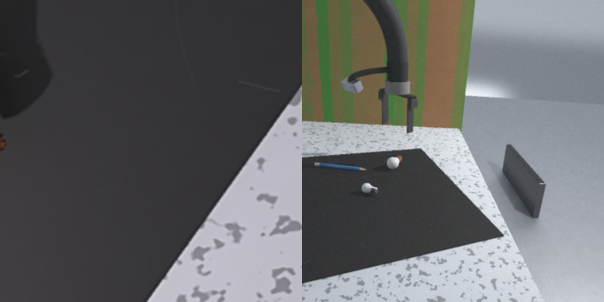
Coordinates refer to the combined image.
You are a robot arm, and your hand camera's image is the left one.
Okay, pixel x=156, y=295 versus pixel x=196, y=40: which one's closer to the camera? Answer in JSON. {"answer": "pixel x=196, y=40"}
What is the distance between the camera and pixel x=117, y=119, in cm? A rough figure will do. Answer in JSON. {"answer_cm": 21}
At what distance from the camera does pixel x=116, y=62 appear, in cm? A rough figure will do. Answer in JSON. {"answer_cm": 19}
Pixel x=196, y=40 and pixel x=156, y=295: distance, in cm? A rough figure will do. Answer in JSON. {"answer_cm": 13}
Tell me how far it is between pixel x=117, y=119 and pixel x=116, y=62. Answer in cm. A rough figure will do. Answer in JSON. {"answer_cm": 2}
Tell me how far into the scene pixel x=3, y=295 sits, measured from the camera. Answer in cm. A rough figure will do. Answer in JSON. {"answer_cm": 25}
